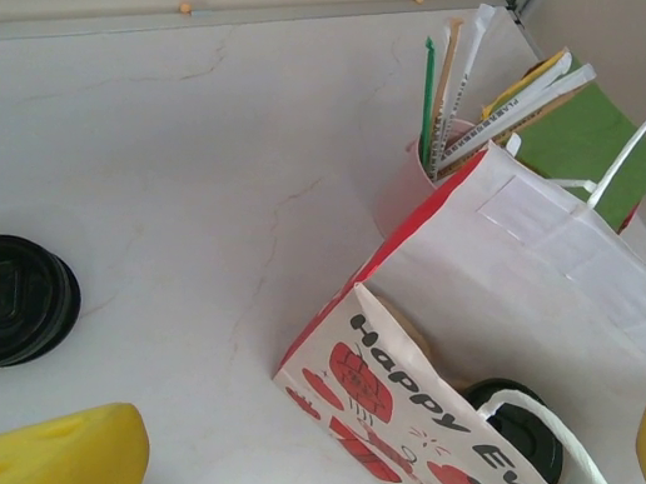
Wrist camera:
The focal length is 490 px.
Prompt: How far does the arm still need to advance before the fingertips are even with the takeout coffee at 522,430? Tell me briefly.
Response: Around 18.2cm to go.

Prompt: Left or right of the claw is the takeout coffee at 522,430? Answer in a sentence.
Response: I'm going with right.

Prompt: What's the vertical misalignment between the gripper heading and the takeout coffee at 522,430, seen in the wrist cam? Tell me briefly.
Response: Looks like 19.2cm down.

